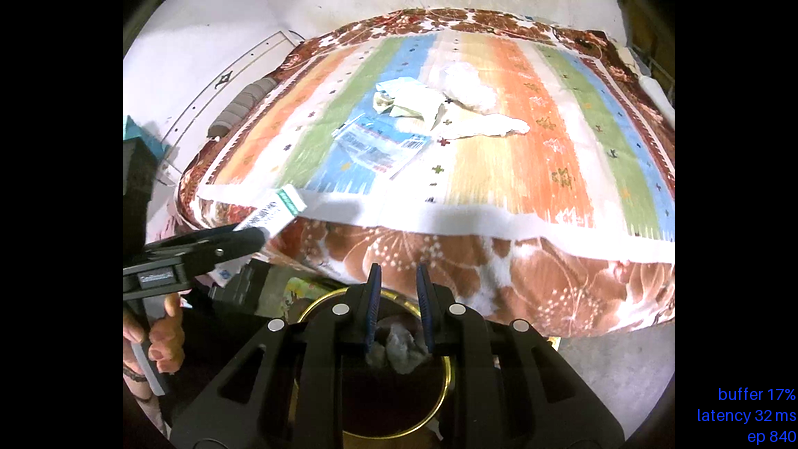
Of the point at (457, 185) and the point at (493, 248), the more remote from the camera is the point at (457, 185).
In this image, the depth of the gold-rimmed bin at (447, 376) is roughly 20.6 centimetres.
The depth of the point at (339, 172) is 32.2 centimetres.
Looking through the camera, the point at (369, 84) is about 47.0 centimetres away.
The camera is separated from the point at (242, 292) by 76.4 centimetres.
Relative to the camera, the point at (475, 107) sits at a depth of 31.1 centimetres.
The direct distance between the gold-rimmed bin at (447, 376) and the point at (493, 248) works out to 17.1 centimetres.
